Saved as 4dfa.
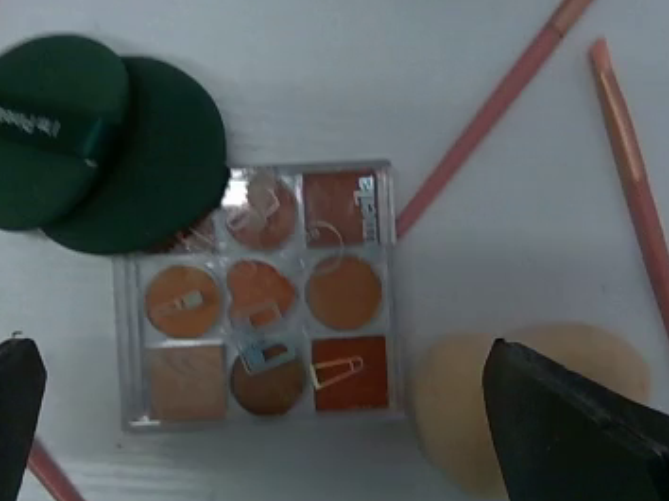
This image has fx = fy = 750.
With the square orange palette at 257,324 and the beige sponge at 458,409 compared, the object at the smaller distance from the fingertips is the square orange palette.
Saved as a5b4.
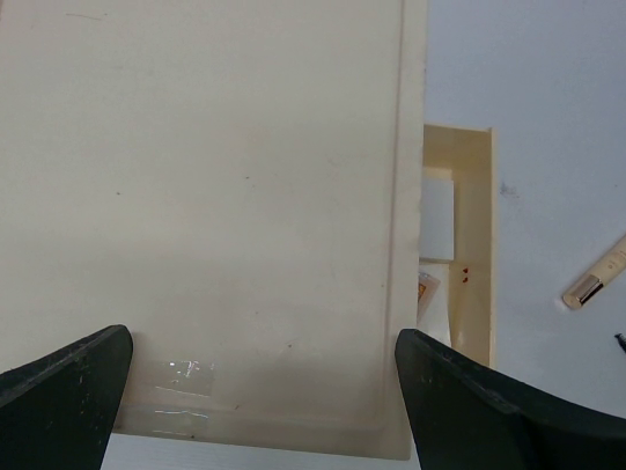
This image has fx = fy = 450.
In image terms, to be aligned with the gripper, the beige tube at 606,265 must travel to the left.
